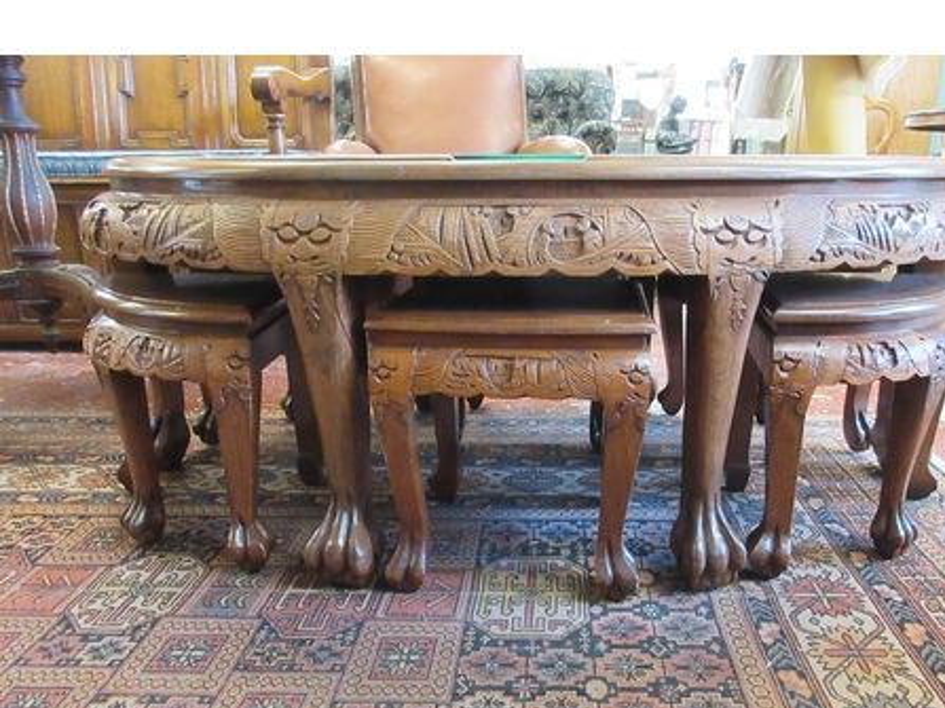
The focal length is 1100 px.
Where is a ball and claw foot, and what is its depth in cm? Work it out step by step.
Location: (343, 548)
Edge pixels: (337, 504), (349, 588)
Span in the image = √((349 - 337)² + (588 - 504)²) = 85 px
Physical span ≈ 11.3 cm
Depth = focal length · physical span / span in the image = 1100 · 11.3 / 85 = 146.2 cm
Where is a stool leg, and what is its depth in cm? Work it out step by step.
Location: (618, 478)
Edge pixels: (609, 599), (626, 373)
Span in the image = √((626 - 609)² + (599 - 373)²) = 227 px
Physical span ≈ 28.3 cm
Depth = focal length · physical span / span in the image = 1100 · 28.3 / 227 = 137.1 cm
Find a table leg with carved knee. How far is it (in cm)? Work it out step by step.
Location: (711, 427)
Edge pixels: (702, 588), (719, 277)
Span in the image = √((719 - 702)² + (588 - 277)²) = 311 px
Physical span ≈ 39.5 cm
Depth = focal length · physical span / span in the image = 1100 · 39.5 / 311 = 139.7 cm
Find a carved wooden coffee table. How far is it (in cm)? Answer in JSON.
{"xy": [531, 239], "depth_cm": 128.9}
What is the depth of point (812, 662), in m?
1.311
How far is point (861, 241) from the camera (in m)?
1.324
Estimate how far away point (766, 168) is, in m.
1.283
